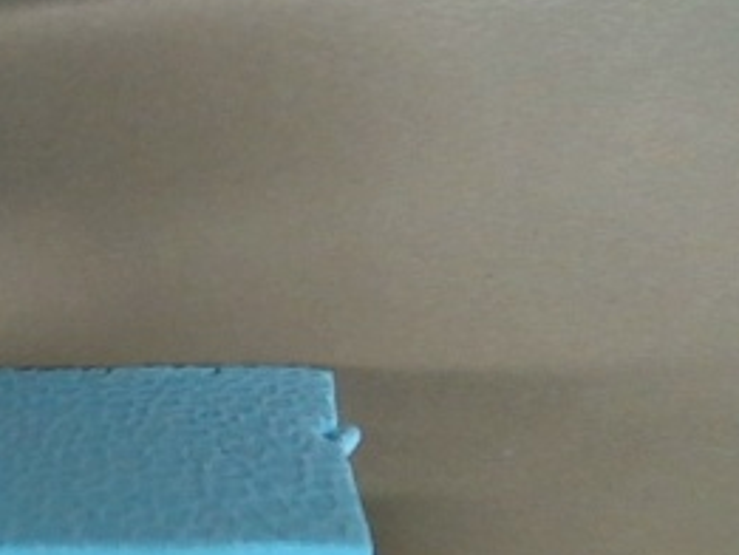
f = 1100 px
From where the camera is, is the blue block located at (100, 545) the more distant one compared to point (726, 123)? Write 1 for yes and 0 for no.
0
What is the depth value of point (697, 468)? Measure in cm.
Approx. 17.3 cm
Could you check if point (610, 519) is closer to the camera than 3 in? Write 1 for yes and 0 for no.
0
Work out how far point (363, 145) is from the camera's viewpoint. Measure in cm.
Approx. 15.4 cm
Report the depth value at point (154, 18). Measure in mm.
Approx. 146 mm
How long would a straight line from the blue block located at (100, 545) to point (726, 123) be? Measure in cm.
Approx. 10.2 cm
